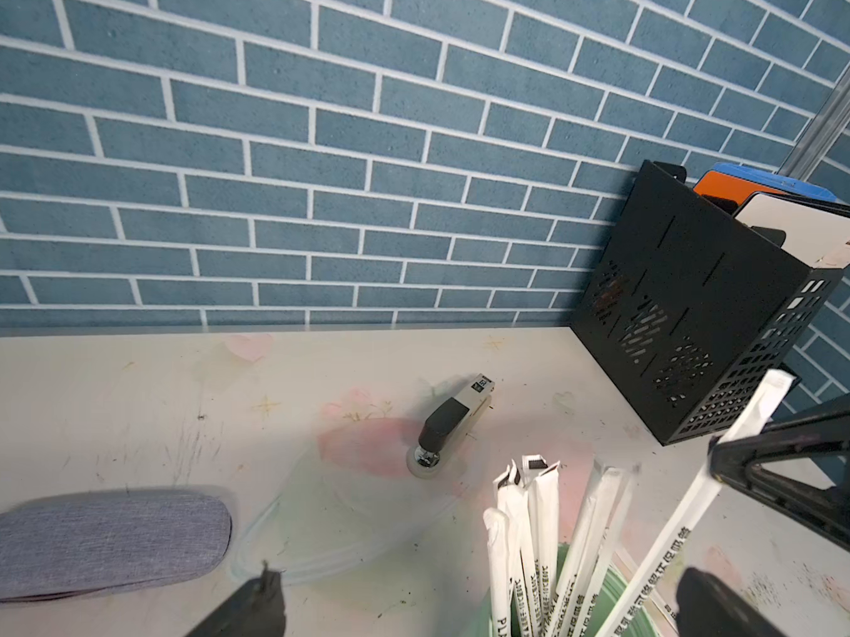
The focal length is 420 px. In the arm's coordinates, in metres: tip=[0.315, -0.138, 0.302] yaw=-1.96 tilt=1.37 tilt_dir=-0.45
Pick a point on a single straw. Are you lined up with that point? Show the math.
Single straw: pixel (670, 546)
Spot straight below the gripper: below the image
Error right in the image ~ 0.120 m
Error up in the image ~ 0.059 m
Image right, in the arm's axes = (cos(yaw), sin(yaw)) = (cos(-1.96), sin(-1.96)) = (-0.379, -0.925)
Image up, in the arm's axes = (-sin(yaw), cos(yaw)) = (0.925, -0.379)
Move = error right * image right + error up * image up = 0.120 * (-0.379, -0.925) + 0.059 * (0.925, -0.379) = (0.009, -0.133) m
Goal = tip + move = (0.315, -0.138) + (0.009, -0.133) = (0.324, -0.271) m
Distance to move = sqrt(0.009**2 + (-0.133)**2) = 0.133 m
Lined up (within 0.02 m)? 0.133 >= 0.02, so no
